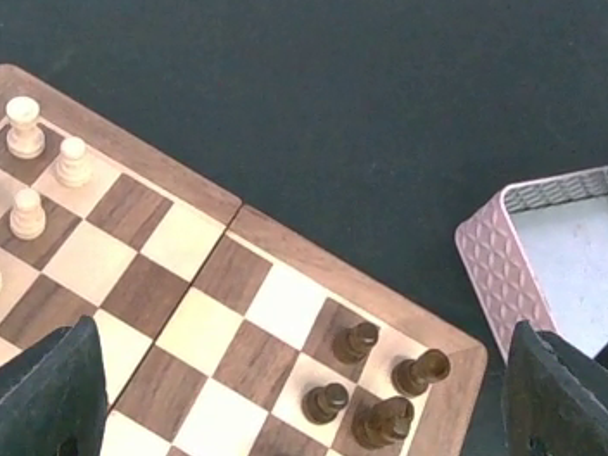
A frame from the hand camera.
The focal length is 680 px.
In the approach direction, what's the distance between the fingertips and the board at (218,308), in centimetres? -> Counting only the direction the gripper points, the board at (218,308) is ahead of the jaw tips by 16.9 centimetres.
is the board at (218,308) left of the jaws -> yes
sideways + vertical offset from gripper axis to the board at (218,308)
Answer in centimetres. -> The alignment correction needed for the board at (218,308) in the gripper's frame is 4.1 centimetres to the left and 13.3 centimetres down.
